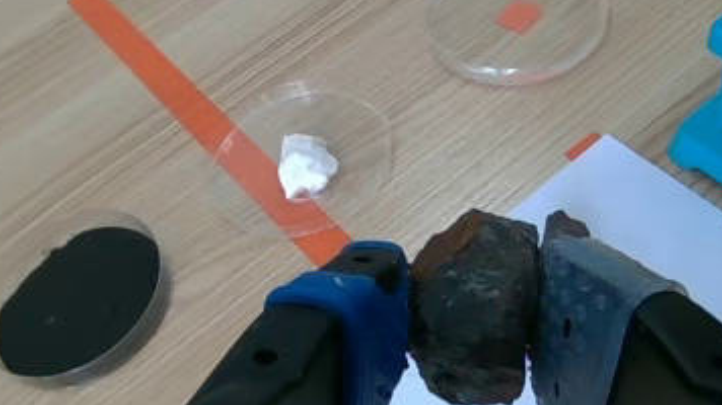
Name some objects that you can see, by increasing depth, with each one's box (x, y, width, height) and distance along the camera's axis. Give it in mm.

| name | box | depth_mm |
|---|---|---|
| white chunk | [278, 134, 61, 66] | 366 |
| clear petri dish | [209, 83, 184, 154] | 393 |

